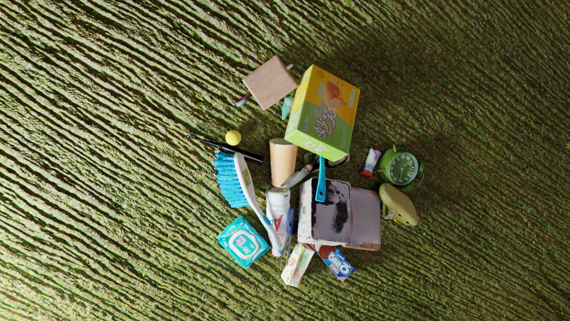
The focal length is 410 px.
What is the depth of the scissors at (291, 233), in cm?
113.2
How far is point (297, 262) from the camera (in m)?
1.173
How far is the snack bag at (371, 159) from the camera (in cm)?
121.4
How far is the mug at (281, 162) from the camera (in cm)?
110.8
